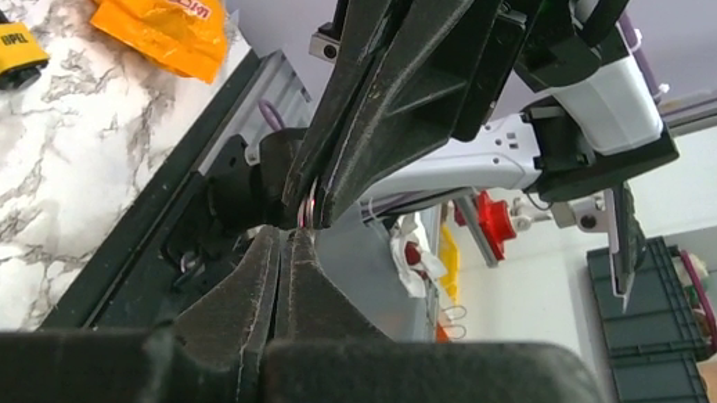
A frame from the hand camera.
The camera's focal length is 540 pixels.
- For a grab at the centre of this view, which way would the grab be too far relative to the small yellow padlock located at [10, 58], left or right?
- Right.
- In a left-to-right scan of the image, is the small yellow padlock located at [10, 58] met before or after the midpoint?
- Before.
